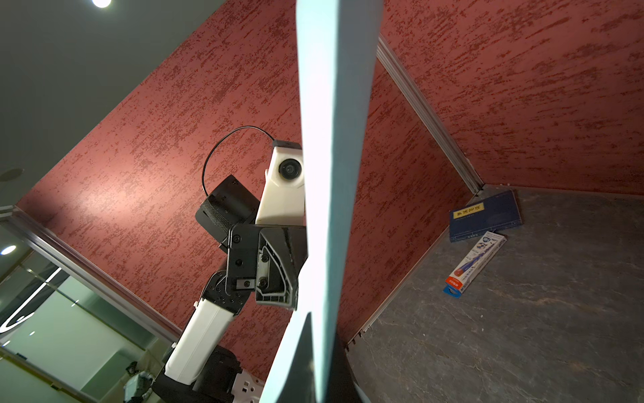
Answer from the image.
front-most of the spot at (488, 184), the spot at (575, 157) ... the spot at (575, 157)
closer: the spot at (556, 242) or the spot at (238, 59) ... the spot at (556, 242)
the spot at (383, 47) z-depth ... 68.7 centimetres
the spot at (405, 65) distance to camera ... 70.0 centimetres
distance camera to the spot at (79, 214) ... 59.7 centimetres
